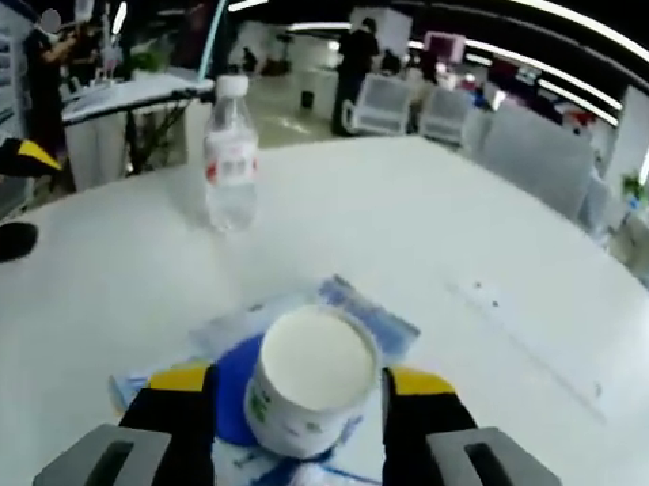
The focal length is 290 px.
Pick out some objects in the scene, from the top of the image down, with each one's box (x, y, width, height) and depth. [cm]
- white desk: [62, 72, 151, 121]; 124.9 cm
- clear plastic bottle: [204, 75, 54, 157]; 27.1 cm
- grey office chair: [342, 75, 71, 61]; 214.3 cm
- grey office chair: [418, 87, 56, 58]; 223.5 cm
- white paper cup: [244, 305, 136, 154]; 11.2 cm

